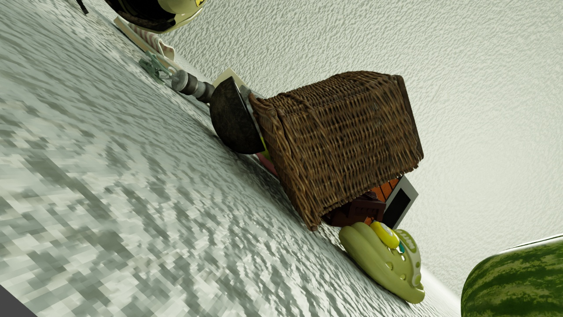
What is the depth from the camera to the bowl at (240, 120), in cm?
60.7
